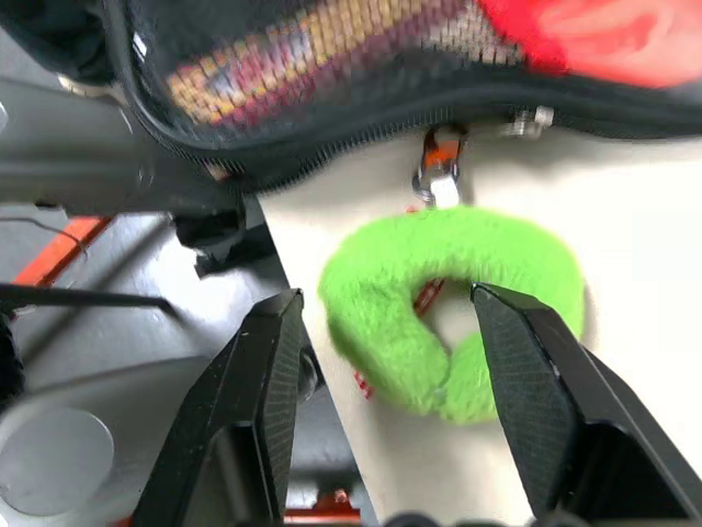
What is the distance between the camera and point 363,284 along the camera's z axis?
0.379 ft

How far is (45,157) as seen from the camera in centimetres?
28.3

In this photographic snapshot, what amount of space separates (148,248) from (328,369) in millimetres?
878

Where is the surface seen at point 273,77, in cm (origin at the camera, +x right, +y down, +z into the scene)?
(-2.3, -6.0, 13.9)

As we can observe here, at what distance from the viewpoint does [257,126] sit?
13.6cm

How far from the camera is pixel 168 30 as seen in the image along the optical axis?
14.4 cm

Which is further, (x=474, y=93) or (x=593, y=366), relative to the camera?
(x=474, y=93)

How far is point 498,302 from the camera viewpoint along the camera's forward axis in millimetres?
91

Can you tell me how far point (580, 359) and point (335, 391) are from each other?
0.08m

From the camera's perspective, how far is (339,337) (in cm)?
11.9

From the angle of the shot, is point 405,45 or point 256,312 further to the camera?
point 405,45

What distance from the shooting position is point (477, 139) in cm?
15.1

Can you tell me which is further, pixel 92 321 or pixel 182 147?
pixel 92 321

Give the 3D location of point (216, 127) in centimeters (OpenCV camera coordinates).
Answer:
(-4.0, -4.3, 13.7)

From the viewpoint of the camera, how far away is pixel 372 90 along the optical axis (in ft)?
0.44

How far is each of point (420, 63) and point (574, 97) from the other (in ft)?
0.15

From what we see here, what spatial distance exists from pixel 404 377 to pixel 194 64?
119 millimetres

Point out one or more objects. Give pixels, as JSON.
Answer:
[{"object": "fluffy green ring", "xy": [455, 309]}]
